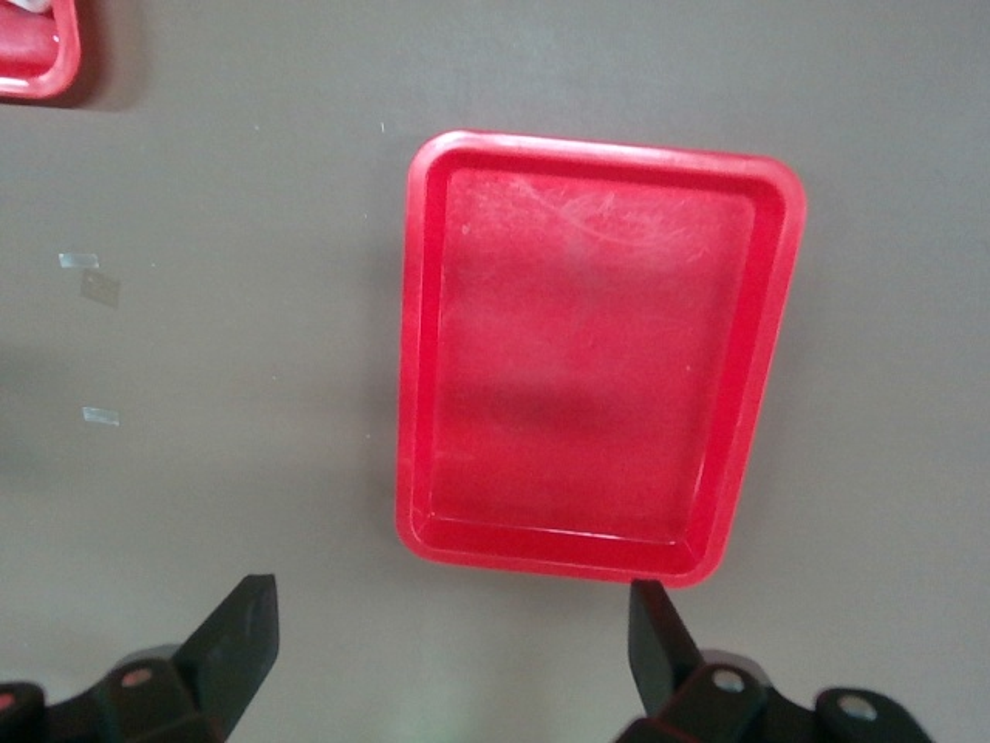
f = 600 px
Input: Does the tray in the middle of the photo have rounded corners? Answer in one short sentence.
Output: Yes, its corners are rounded.
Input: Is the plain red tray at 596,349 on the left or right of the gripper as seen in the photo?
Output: right
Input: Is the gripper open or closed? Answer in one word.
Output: Open
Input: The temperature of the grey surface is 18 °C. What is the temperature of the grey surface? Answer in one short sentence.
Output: The grey surface is at 18 °C.
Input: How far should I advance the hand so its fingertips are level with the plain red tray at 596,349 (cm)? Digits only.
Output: 30.0
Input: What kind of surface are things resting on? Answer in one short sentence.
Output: They are resting on a plain grey surface.
